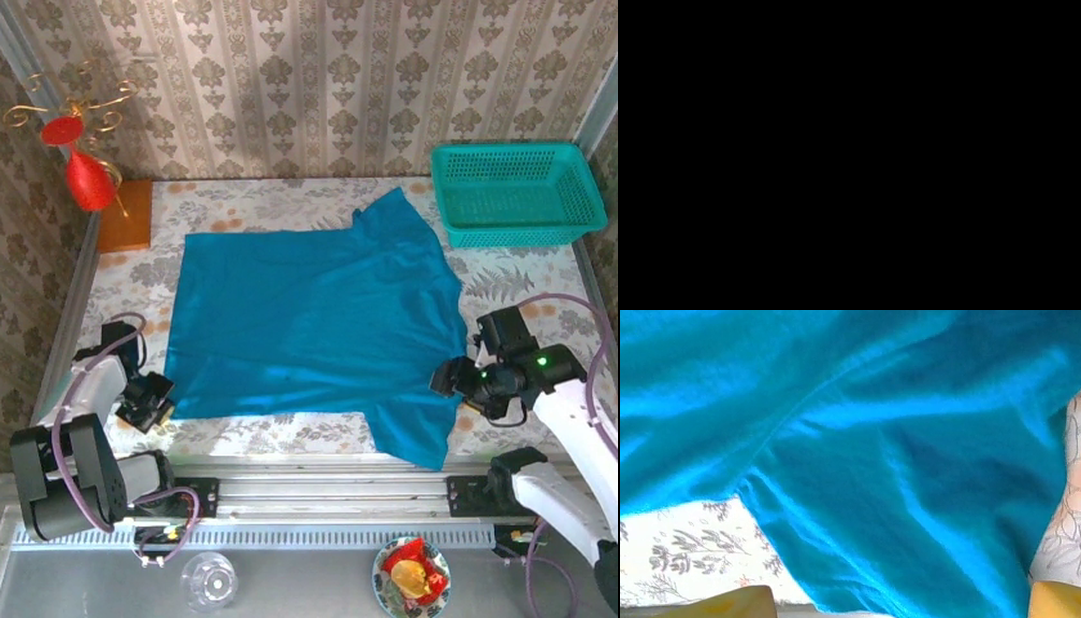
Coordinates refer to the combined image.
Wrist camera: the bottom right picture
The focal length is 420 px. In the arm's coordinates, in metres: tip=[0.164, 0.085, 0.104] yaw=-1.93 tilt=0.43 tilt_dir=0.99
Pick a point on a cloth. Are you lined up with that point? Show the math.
Cloth: at (821, 347)
Where the gripper would land: (992, 460)
Offset right in the image ≈ -0.076 m
Offset up in the image ≈ 0.043 m
Image right, in the arm's axes = (cos(yaw), sin(yaw)) = (cos(-1.93), sin(-1.93)) = (-0.352, -0.936)
Image up, in the arm's axes = (-sin(yaw), cos(yaw)) = (0.936, -0.352)
Move = offset right × image right + offset up × image up = -0.076 × (-0.352, -0.936) + 0.043 × (0.936, -0.352) = (0.067, 0.056) m
New position = tip + move = (0.164, 0.085) + (0.067, 0.056) = (0.231, 0.141) m
Distance to move = √(0.067² + 0.056²) = 0.087 m
Lined up (within 0.02 m)? 0.087 ≥ 0.02, so no
